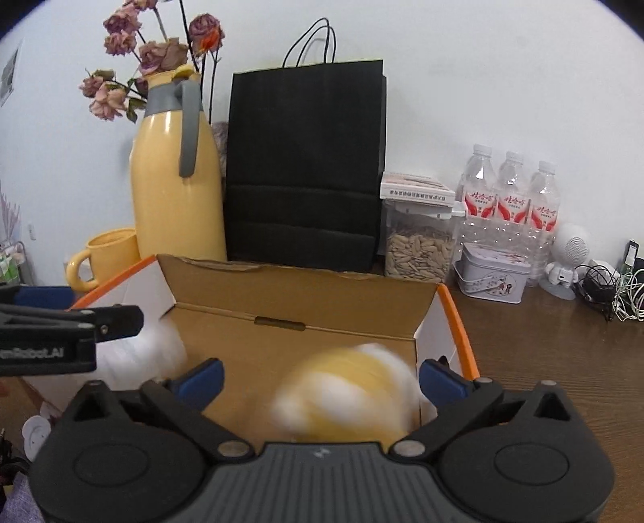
The yellow thermos jug at column 177, row 185 to pixel column 103, row 406, how far (inches)? Return JSON.
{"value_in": 13.5}

Depth reading at the tin at column 491, row 278 (inches)? Return JSON.
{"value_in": 15.2}

Report the depth value at the black paper bag at column 306, row 169. I need it in inches. Return JSON.
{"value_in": 16.7}

Determine the distance from the tin at column 491, row 278 to the yellow mug at column 105, row 258. I need it in inches. Return JSON.
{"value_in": 22.6}

Depth comparison between pixel column 430, row 73 and the yellow thermos jug at column 177, row 185: which is farther? Return JSON.
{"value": "pixel column 430, row 73"}

What's the range from the camera to the yellow mug at column 105, row 258 (inches)? Return JSON.
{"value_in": 14.2}

